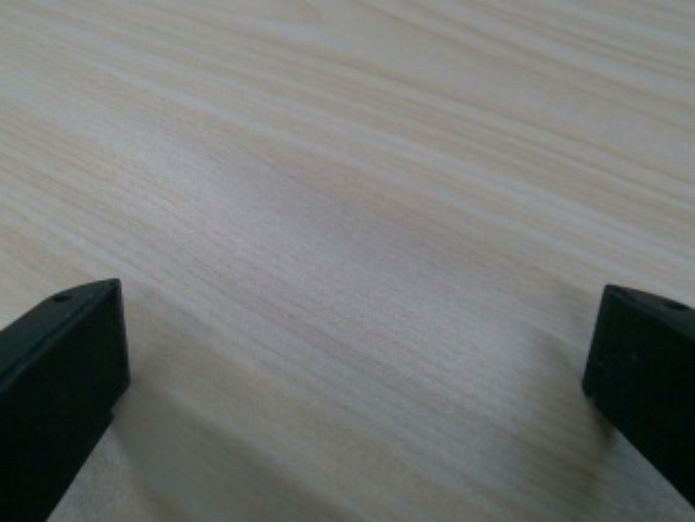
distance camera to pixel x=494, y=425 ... 10.1 centimeters
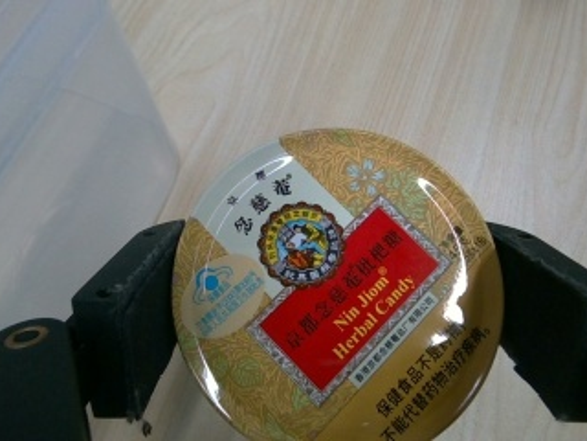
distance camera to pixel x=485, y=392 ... 15.3 centimeters
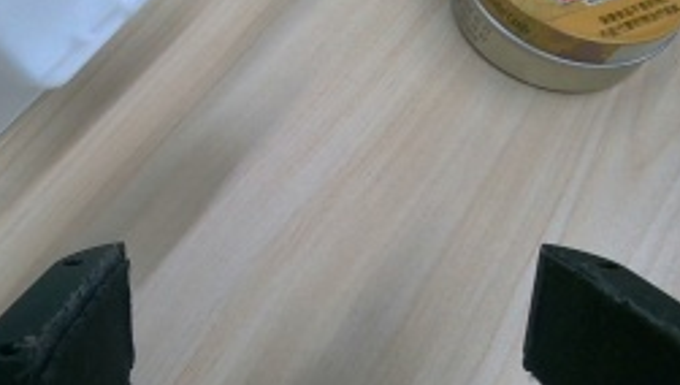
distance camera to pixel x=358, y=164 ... 17.6 centimeters
